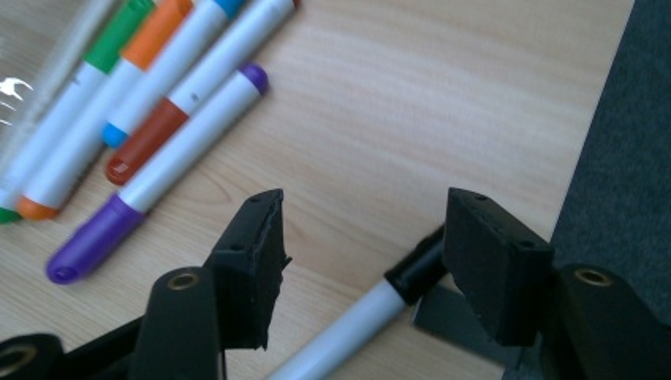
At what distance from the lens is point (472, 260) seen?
85mm

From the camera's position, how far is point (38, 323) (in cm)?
16.2

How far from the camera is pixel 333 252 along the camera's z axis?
0.159 metres

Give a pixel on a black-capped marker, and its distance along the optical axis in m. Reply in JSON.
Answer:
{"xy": [372, 311], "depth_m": 0.144}

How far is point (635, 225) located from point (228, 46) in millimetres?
949

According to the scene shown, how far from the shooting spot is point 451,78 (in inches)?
6.79

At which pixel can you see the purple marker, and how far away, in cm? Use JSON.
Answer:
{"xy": [160, 176], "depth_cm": 15.9}

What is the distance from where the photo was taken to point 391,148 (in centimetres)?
16.8

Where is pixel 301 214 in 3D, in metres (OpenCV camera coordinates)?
(-0.016, 0.012, 0.164)

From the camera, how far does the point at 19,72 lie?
191 mm

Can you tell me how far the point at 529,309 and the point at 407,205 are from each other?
9.2cm

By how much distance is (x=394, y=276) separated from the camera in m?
0.147

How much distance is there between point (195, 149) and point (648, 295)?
960mm

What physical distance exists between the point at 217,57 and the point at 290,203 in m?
0.081

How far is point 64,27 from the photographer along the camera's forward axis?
7.68 inches

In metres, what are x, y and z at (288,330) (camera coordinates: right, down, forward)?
(-0.021, 0.063, 0.153)

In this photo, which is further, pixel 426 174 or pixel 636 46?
pixel 636 46

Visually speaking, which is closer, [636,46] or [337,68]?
[337,68]

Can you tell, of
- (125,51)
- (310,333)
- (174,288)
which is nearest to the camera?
(174,288)

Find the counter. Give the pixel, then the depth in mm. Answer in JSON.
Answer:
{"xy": [443, 103], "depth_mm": 170}
